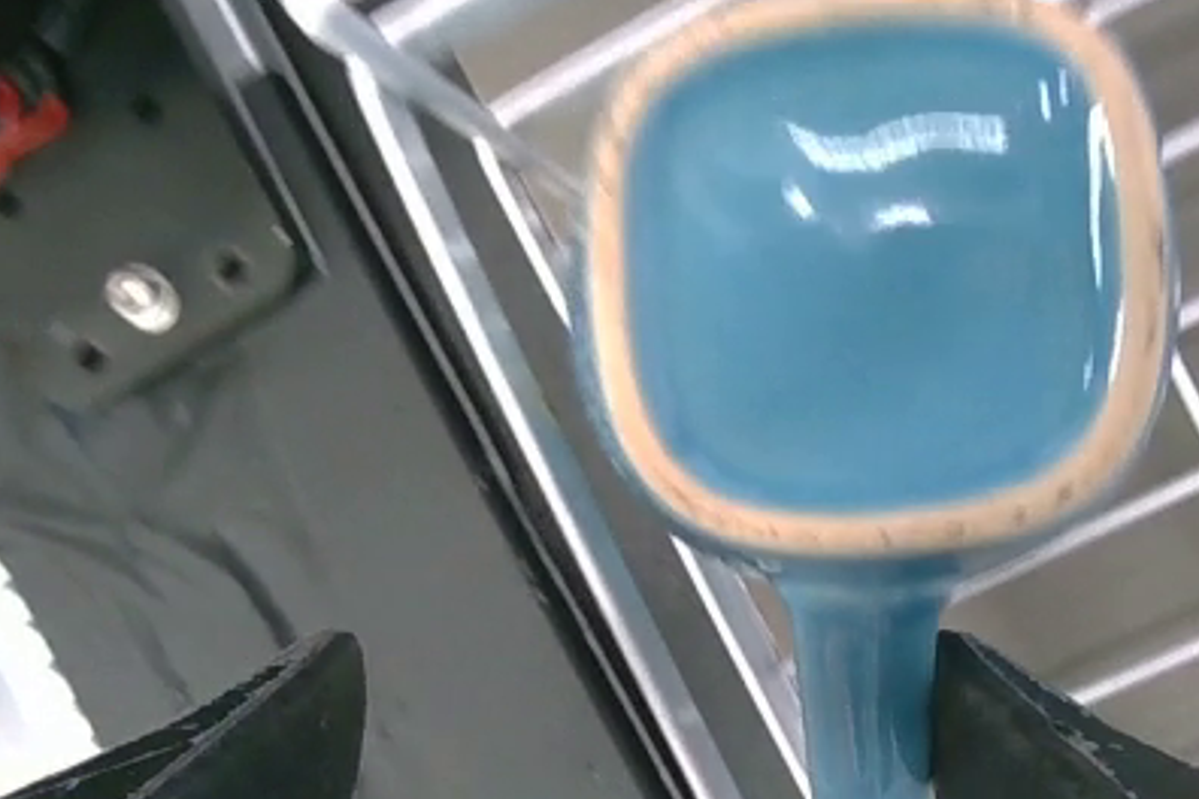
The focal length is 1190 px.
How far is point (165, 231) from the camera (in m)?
0.265
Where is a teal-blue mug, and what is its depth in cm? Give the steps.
Position in the image: (876, 304)
Endpoints: (601, 422), (1152, 422)
Apparent size = 1152 − 601 = 551 px
True size ≈ 4.8 cm
Depth = focal length × true size ÷ apparent size = 1190 × 4.8 ÷ 551 = 10.4 cm
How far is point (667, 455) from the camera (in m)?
0.108
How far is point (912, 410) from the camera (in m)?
0.105
